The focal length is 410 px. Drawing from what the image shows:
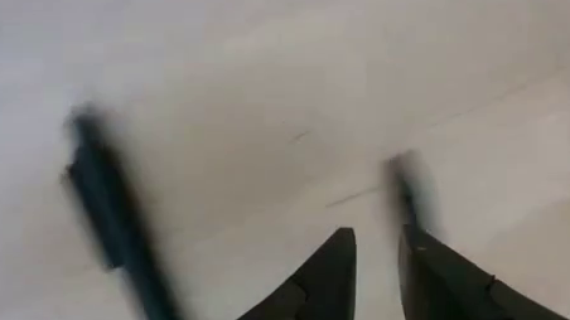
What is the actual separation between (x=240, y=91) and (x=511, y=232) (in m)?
0.108

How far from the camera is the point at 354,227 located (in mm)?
128

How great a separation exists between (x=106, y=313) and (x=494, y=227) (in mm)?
128

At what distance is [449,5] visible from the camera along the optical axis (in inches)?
4.91

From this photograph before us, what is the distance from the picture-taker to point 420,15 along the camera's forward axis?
123 millimetres

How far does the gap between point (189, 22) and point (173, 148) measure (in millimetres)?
34

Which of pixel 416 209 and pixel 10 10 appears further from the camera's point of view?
pixel 416 209

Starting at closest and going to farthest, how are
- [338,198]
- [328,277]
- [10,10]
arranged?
[328,277], [10,10], [338,198]

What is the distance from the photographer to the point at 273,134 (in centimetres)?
11.9

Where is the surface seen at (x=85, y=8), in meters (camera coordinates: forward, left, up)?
(0.106, 0.049, 0.037)

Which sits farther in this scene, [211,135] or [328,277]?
[211,135]

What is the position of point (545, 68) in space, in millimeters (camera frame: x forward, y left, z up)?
(135, -92, 32)

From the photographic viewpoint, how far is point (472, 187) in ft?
0.442

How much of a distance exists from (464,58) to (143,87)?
0.320 ft

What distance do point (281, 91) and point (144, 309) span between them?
0.239 ft

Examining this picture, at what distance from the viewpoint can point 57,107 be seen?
0.108 m

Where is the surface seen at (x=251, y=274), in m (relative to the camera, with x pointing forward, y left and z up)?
(0.123, 0.010, -0.034)

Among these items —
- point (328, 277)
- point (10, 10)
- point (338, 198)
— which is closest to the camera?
point (328, 277)

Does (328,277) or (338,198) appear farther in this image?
(338,198)

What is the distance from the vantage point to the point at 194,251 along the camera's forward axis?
0.119 metres

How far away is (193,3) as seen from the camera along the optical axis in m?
0.111

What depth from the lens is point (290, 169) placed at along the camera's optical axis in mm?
121

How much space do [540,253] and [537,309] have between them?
10.6cm
